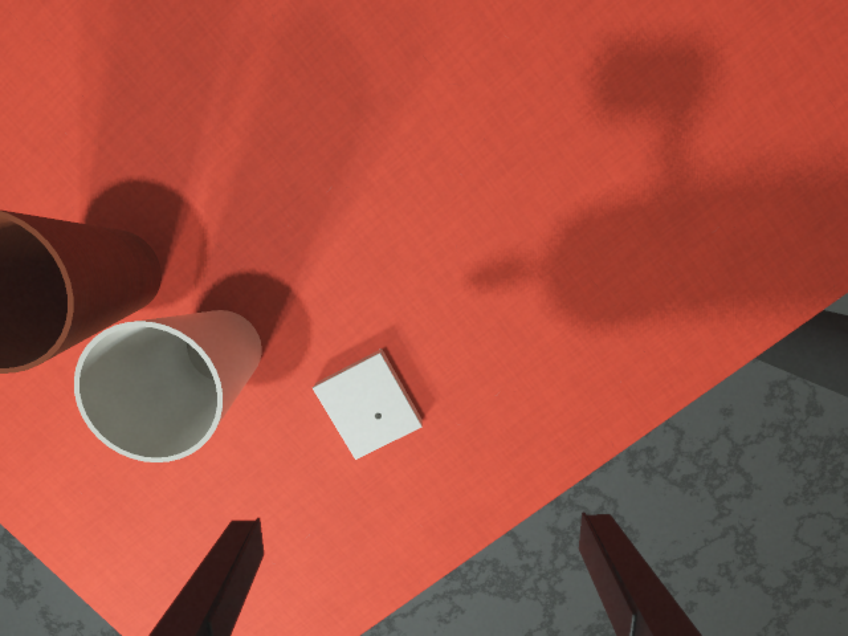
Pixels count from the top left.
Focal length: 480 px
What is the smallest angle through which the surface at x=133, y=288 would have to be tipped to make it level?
83 deg.

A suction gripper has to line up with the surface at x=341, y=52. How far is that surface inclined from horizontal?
0 deg.

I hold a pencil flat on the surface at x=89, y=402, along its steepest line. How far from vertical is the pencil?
9 deg.

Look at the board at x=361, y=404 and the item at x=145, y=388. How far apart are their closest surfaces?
45 mm.

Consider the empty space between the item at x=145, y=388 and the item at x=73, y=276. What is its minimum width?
9 mm.

